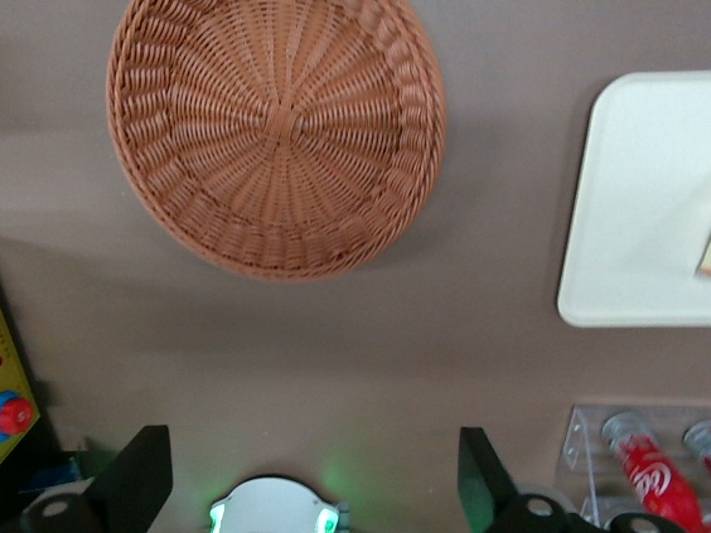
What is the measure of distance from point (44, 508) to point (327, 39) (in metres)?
0.42

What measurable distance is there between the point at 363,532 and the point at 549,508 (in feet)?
2.40

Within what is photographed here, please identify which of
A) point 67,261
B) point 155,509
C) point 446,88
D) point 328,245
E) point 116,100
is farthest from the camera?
point 67,261

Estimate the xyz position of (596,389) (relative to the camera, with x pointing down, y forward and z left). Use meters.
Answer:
(0.154, 0.602, -0.300)

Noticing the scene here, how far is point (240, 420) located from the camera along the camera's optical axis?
2.120 feet

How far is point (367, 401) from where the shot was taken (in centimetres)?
62.3

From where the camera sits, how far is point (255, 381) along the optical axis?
24.26 inches

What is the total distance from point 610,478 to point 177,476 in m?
0.61

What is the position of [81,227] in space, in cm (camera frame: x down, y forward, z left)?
(-4.3, 53.2, 30.0)

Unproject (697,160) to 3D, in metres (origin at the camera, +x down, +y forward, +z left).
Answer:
(-0.103, 0.475, -0.333)

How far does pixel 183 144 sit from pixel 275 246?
132mm

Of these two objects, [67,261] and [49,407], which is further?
[49,407]

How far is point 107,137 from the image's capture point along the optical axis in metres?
0.49

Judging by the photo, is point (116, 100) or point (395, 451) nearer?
point (116, 100)

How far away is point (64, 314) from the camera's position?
22.95 inches

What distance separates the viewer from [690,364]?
1.905 ft

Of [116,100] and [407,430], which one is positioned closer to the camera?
[116,100]

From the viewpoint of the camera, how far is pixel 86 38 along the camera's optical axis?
449 millimetres

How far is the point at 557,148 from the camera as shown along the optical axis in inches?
18.74

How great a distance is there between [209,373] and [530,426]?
1.374ft

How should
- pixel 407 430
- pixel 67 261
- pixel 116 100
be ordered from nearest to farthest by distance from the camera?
1. pixel 116 100
2. pixel 67 261
3. pixel 407 430

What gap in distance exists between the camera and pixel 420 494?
2.284 ft

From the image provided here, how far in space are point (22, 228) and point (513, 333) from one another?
0.57 metres
